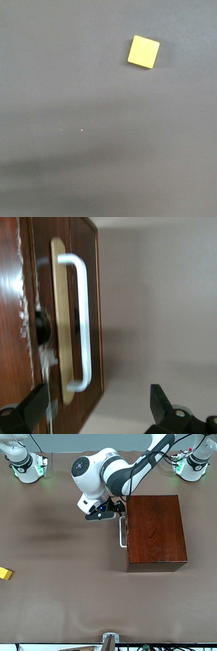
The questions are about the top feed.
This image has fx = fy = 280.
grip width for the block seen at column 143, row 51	5.3 centimetres
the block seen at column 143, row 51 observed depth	51.3 centimetres
